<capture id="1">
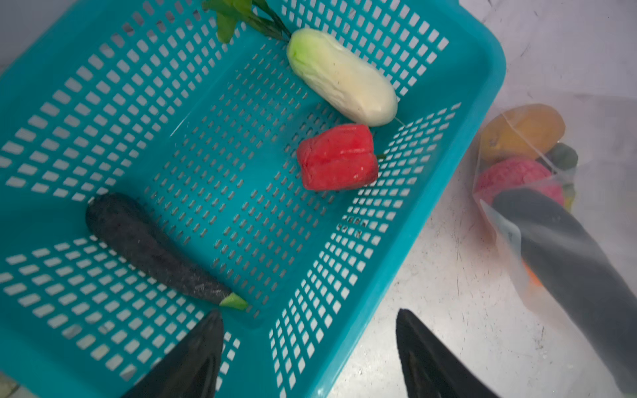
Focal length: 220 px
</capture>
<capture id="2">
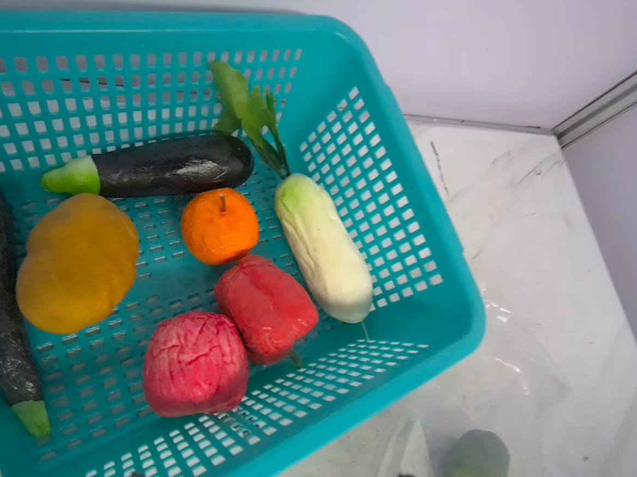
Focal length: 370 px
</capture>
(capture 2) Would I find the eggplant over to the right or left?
left
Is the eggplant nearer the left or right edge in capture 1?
left
